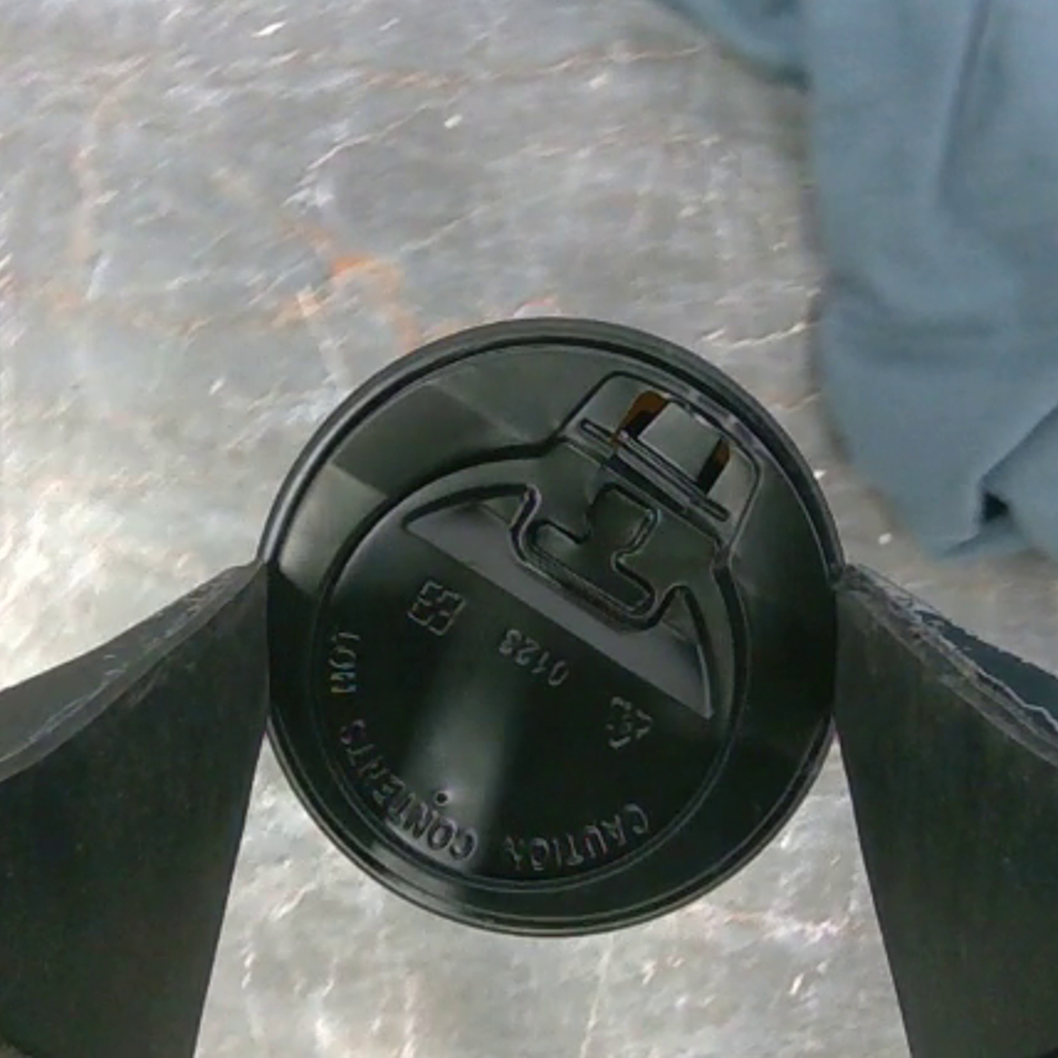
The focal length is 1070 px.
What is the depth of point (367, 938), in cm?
26.3
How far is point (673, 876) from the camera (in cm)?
14.9
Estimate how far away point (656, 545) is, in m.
0.144
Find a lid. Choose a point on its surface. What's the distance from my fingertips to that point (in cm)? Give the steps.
Where the fingertips would meet: at (546, 588), depth ≈ 15.0 cm
Lid: at (552, 550), depth ≈ 14.4 cm
Ahead = object depth − fingertip depth = 14.4 − 15.0 = -0.6 cm
Right of the fingertips ≈ 0.1 cm
Down from the fingertips ≈ -0.6 cm
Straight-line distance = √(ahead² + right² + down²) = √((-0.6)² + 0.1² + (-0.6)²) = 0.9 cm
